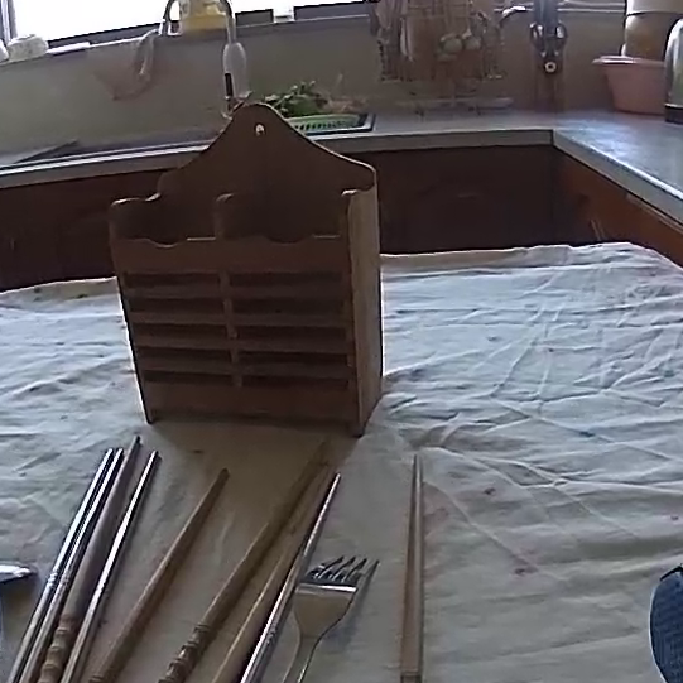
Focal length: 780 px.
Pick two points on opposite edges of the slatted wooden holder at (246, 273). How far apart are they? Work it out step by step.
Real span ~ 19.0 cm
Edge pixels: (243, 108), (248, 417)
Span in pixels = sqrt((248 - 243)**2 + (417 - 108)**2) = 309 px
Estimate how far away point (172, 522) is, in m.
0.373
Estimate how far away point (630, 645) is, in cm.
26.3
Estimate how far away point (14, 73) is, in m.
1.970
